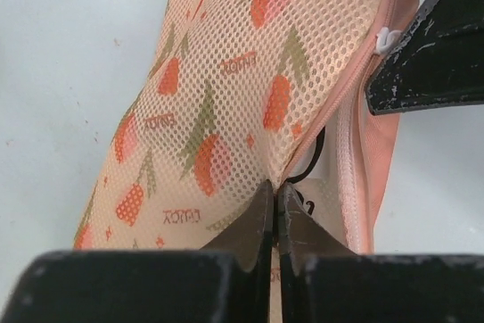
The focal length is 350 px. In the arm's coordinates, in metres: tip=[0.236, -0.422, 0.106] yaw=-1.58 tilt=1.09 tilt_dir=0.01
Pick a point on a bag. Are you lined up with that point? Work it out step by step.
Bag: pixel (280, 22)
Where the gripper would land if lowered vertically: (281, 204)
Gap right in the picture ≈ 0.003 m
Gap up in the picture ≈ 0.070 m
Picture right, in the arm's axes = (cos(yaw), sin(yaw)) = (cos(-1.58), sin(-1.58)) = (-0.009, -1.000)
Picture up, in the arm's axes = (-sin(yaw), cos(yaw)) = (1.000, -0.009)
Move = gap right * picture right + gap up * picture up = 0.003 * (-0.009, -1.000) + 0.070 * (1.000, -0.009) = (0.070, -0.004) m
Goal = tip + move = (0.236, -0.422) + (0.070, -0.004) = (0.306, -0.426) m
Distance to move = sqrt(0.070^2 + (-0.004)^2) = 0.070 m
Lined up (within 0.02 m)? 0.070 >= 0.02, so no
